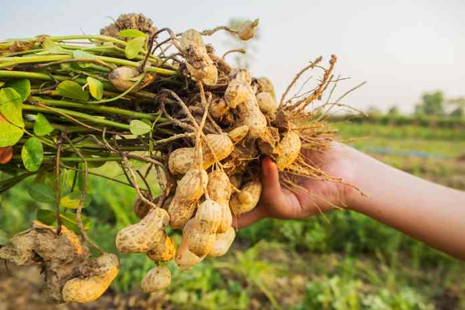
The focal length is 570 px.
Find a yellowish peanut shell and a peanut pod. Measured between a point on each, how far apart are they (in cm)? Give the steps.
Yellowish peanut shell: pixel (188, 153), depth ~ 35.4 cm
Peanut pod: pixel (187, 197), depth ~ 33.6 cm
Offset across the image ~ 2.6 cm
Depth offset = 35.4 - 33.6 = 1.8 cm
Distance = sqrt(offset across the image**2 + depth offset**2) = sqrt(2.6**2 + 1.8**2) = 3.2 cm
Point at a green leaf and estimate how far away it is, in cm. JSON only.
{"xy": [32, 153], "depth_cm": 35.6}
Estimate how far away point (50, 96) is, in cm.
36.6
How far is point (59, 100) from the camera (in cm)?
36.5
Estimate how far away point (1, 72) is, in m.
0.340
